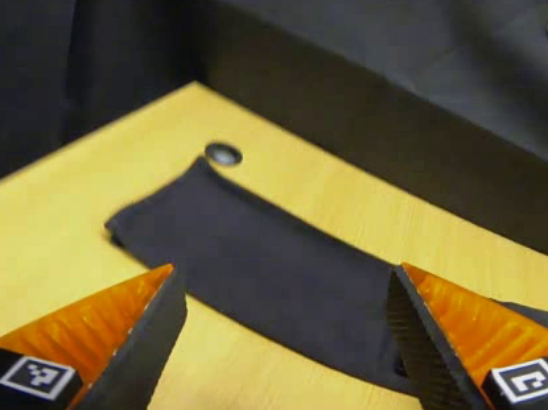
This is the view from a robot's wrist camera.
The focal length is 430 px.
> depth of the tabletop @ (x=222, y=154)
597 millimeters
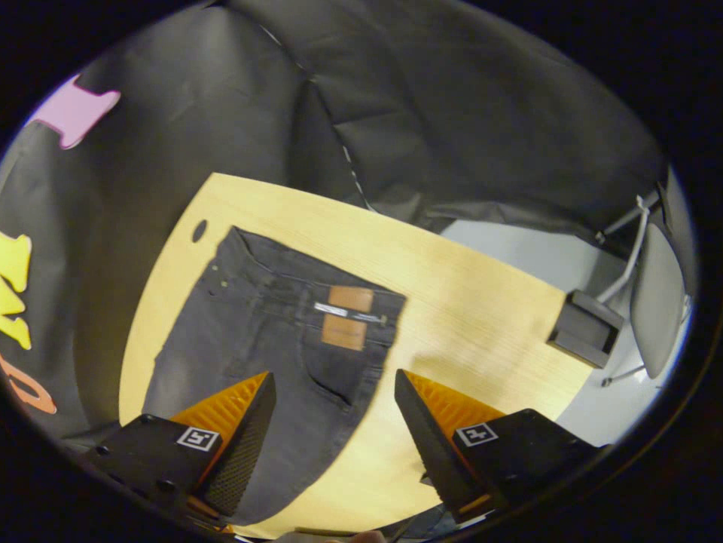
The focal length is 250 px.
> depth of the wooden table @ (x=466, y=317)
204 millimeters
